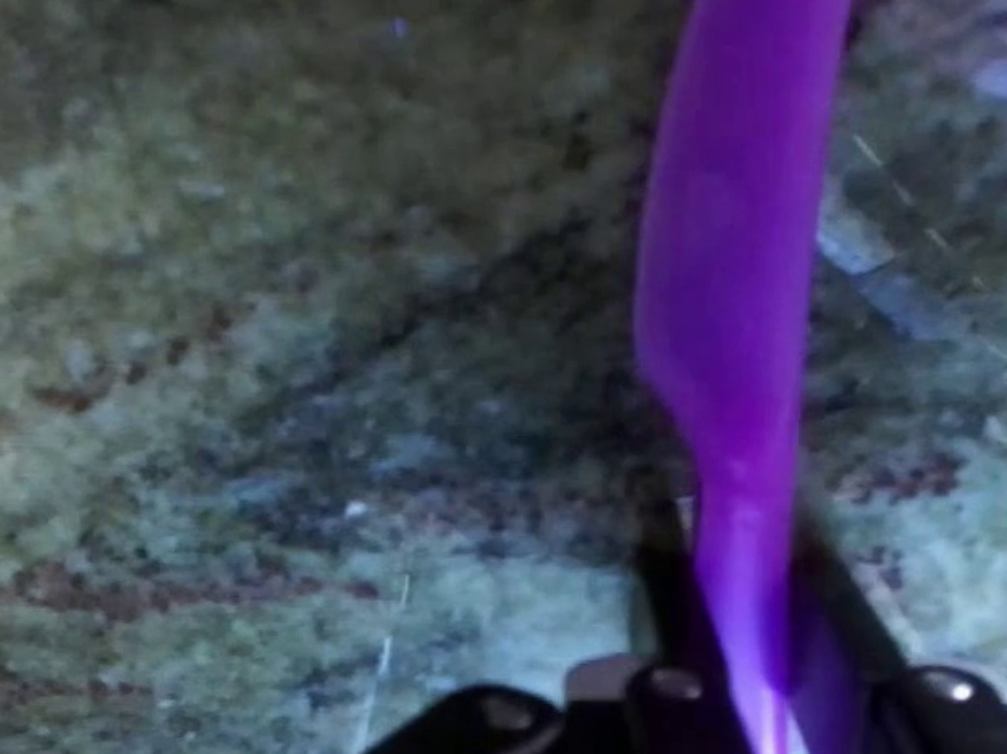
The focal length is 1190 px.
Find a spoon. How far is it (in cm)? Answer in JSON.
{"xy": [739, 254], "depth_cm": 14.3}
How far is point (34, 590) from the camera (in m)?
0.173
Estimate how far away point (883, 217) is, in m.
0.152
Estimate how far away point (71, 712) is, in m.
0.181
